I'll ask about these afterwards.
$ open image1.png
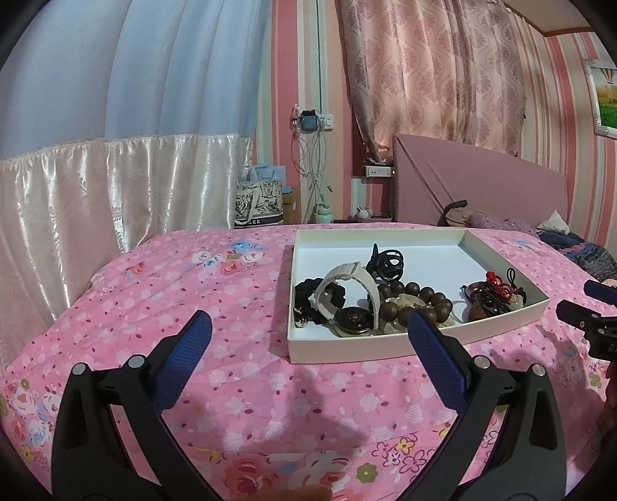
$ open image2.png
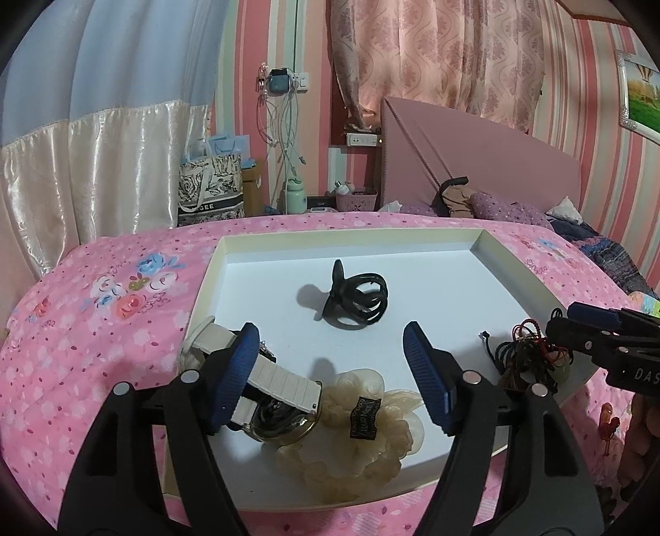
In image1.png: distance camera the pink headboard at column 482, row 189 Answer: Approximately 46.6 inches.
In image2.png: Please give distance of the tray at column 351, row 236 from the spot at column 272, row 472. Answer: 9.0 inches or so.
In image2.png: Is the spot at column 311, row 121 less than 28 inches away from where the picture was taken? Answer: Nope
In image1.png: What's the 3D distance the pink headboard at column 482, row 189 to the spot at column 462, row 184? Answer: I get 7.0 inches.
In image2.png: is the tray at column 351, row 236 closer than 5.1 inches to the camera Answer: Nope
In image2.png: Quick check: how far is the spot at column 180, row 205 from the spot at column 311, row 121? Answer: It's about 27.6 inches.
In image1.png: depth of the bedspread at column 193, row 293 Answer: The depth is 10.6 inches.
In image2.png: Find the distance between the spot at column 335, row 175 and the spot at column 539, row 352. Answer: 46.0 inches
